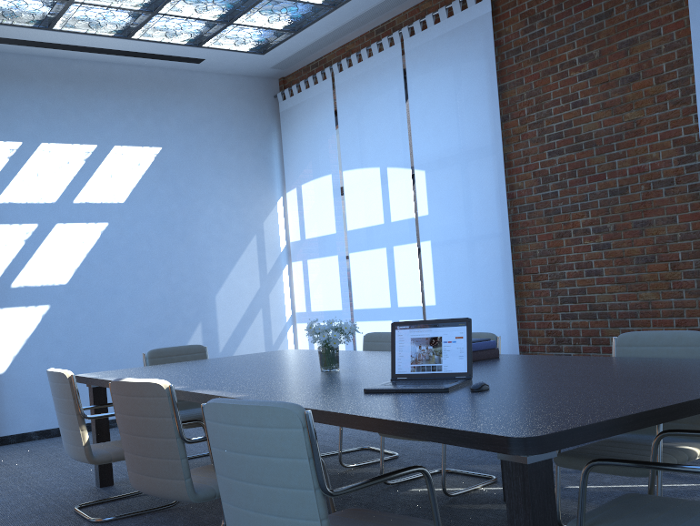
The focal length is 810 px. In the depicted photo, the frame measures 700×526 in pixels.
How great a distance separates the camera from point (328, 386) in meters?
3.78

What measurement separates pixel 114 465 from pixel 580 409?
494cm

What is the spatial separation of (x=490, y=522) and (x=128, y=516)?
218cm

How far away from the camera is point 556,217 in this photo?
6.52 metres

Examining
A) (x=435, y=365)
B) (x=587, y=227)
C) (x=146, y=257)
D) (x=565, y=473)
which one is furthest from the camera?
(x=146, y=257)

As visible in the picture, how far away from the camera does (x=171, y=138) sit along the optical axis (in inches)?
368

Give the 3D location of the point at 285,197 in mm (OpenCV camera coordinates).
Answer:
(-812, -823, 10114)

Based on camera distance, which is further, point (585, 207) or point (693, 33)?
point (585, 207)

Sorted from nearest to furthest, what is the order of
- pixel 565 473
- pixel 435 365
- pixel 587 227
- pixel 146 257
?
pixel 435 365
pixel 565 473
pixel 587 227
pixel 146 257

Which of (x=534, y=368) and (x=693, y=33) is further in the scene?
(x=693, y=33)

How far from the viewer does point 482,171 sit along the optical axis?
7.11 meters

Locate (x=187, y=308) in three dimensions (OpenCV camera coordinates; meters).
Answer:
(-1.87, 0.53, 9.28)

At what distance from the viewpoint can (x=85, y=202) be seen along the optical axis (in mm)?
8744

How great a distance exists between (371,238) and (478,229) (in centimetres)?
165

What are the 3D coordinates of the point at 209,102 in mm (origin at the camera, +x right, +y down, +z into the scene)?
(-1667, -1903, 9643)

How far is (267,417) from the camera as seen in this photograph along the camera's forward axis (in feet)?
8.07

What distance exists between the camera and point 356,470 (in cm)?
560

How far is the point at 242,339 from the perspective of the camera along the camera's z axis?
9.64 metres

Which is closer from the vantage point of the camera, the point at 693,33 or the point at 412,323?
the point at 412,323

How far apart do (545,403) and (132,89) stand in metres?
7.52

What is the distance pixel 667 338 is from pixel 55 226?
658 centimetres

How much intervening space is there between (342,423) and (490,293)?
14.4 feet

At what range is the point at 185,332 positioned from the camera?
30.3ft
